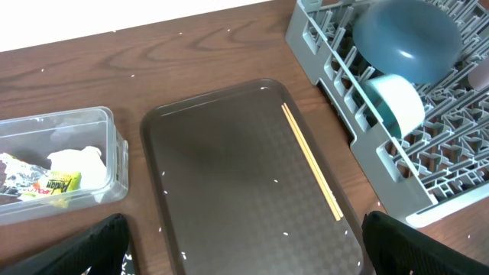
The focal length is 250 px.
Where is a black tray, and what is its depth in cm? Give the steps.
Location: (250, 224)
Endpoints: (160, 211), (329, 171)
Size in pixels = sqrt((329 - 160)^2 + (211 - 171)^2) = 174 px
Real size ≈ 30.1 cm
Depth = focal length * real size / size in pixels = 250 * 30.1 / 174 = 43.2 cm
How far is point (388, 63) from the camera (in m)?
0.452
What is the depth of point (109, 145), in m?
0.350
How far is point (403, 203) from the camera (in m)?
0.391
